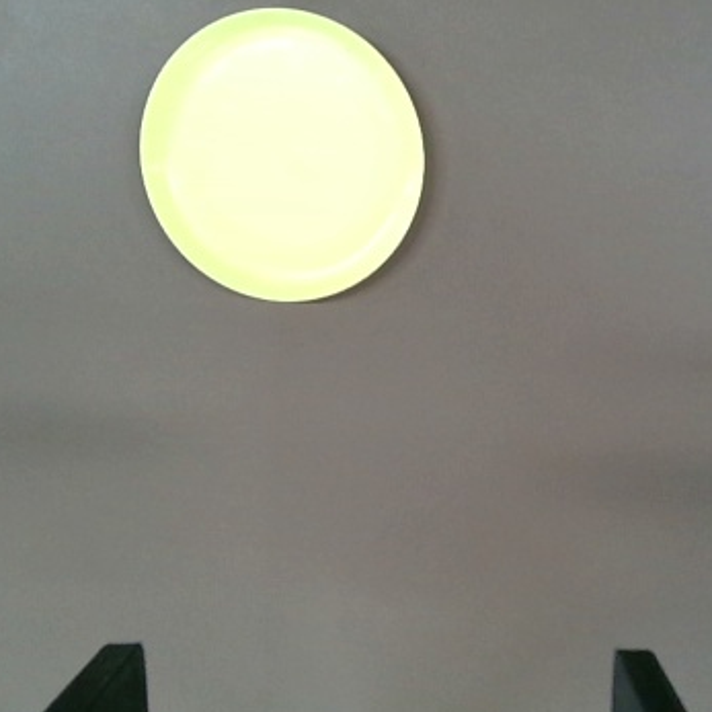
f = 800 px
Query: What lateral offset separates the yellow plate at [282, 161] from the gripper's fingertips?
Options: left 3.6 inches | right 3.6 inches
Result: left 3.6 inches
Query: Camera-to-yellow plate range?
Options: 11.7 inches | 20.8 inches
Result: 20.8 inches
Query: Do the fingers need to come up or go down in the wrist cam's view to aim at the yellow plate?
Options: up | down
Result: up
